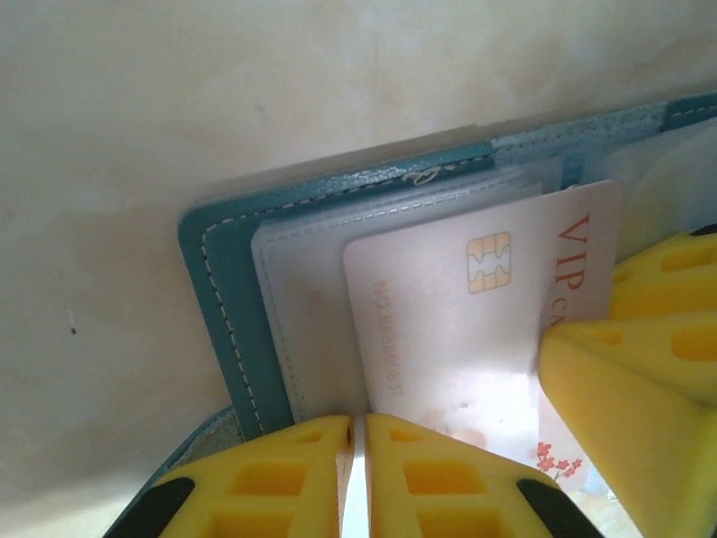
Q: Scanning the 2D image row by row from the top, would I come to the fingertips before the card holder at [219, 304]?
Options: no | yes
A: no
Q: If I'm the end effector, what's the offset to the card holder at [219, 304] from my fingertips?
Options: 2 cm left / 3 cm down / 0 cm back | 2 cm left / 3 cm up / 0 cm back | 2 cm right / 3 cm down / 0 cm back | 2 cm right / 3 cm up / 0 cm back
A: 2 cm left / 3 cm up / 0 cm back
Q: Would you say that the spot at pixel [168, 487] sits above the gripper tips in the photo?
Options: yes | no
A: no
